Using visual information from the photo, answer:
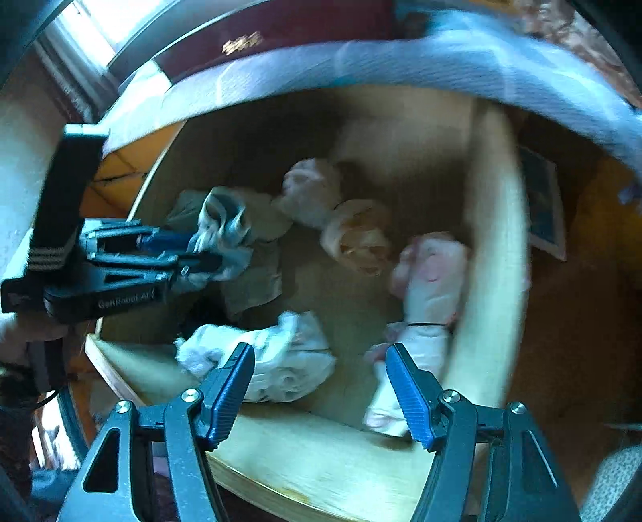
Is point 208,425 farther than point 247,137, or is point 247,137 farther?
point 247,137

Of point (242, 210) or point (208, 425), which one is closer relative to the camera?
point (208, 425)

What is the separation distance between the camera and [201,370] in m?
0.192

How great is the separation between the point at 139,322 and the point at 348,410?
0.798 feet

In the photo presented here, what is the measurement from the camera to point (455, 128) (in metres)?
0.222

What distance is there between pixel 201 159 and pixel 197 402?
10.78 inches

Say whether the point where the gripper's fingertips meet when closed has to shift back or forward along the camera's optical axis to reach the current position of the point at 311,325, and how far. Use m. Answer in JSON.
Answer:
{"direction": "forward", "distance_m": 0.089}

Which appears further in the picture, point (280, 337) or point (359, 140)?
point (359, 140)

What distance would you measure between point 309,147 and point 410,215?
154 millimetres

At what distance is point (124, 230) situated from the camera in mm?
165

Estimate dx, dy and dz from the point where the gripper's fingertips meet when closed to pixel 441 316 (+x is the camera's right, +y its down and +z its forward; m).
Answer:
(0.082, -0.011, 0.028)

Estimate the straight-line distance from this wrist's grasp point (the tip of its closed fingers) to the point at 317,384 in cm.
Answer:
10.1

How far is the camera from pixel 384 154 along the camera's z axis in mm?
250

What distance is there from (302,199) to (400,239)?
0.325 ft

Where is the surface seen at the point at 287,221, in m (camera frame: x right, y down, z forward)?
(-0.035, -0.059, 0.247)

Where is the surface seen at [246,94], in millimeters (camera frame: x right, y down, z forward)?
(-48, -118, 120)

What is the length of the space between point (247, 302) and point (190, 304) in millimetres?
90

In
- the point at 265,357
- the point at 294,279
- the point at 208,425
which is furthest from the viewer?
the point at 294,279

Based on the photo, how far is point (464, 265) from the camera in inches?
6.06

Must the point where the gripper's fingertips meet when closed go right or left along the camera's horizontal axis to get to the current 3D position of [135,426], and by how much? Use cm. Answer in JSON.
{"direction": "left", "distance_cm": 6.4}

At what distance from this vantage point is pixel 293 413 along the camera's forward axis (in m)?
0.209

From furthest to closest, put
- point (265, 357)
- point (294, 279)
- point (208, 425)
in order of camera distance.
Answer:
1. point (294, 279)
2. point (265, 357)
3. point (208, 425)

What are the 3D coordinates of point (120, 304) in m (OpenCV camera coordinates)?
(-0.133, 0.017, 0.124)

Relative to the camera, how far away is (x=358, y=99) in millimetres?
245

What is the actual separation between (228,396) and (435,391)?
7.4 centimetres

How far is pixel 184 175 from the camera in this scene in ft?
0.759

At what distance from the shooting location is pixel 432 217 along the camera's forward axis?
216mm
